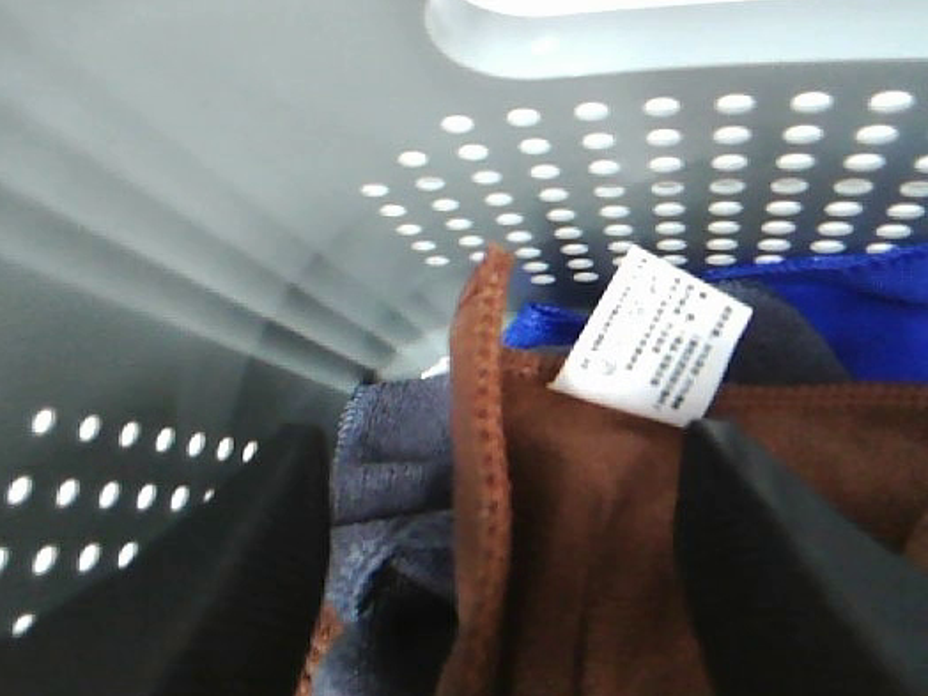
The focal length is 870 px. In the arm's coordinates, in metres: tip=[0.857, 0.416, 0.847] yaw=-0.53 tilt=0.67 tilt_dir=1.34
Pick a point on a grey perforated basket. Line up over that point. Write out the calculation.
Grey perforated basket: pixel (204, 139)
Where the gripper would land: (508, 487)
Offset right in the image ~ -0.043 m
Offset up in the image ~ 0.049 m
Image right, in the arm's axes = (cos(yaw), sin(yaw)) = (cos(-0.53), sin(-0.53)) = (0.863, -0.506)
Image up, in the arm's axes = (-sin(yaw), cos(yaw)) = (0.506, 0.863)
Move = offset right * image right + offset up * image up = -0.043 * (0.863, -0.506) + 0.049 * (0.506, 0.863) = (-0.012, 0.064) m
New position = tip + move = (0.857, 0.416) + (-0.012, 0.064) = (0.845, 0.480) m
Length of the move = sqrt((-0.012)**2 + 0.064**2) = 0.065 m
Lined up already (within 0.02 m)? 0.065 >= 0.02, so no
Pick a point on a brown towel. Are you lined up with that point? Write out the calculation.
Brown towel: pixel (592, 544)
Where the gripper would land: (508, 487)
Offset right in the image ~ 0.010 m
Offset up in the image ~ -0.008 m
Image right, in the arm's axes = (cos(yaw), sin(yaw)) = (cos(-0.53), sin(-0.53)) = (0.863, -0.506)
Image up, in the arm's axes = (-sin(yaw), cos(yaw)) = (0.506, 0.863)
Move = offset right * image right + offset up * image up = 0.010 * (0.863, -0.506) + (-0.008) * (0.506, 0.863) = (0.005, -0.012) m
New position = tip + move = (0.857, 0.416) + (0.005, -0.012) = (0.862, 0.404) m
Length of the move = sqrt(0.005**2 + (-0.012)**2) = 0.013 m
Lined up (within 0.02 m)? 0.013 < 0.02, so yes
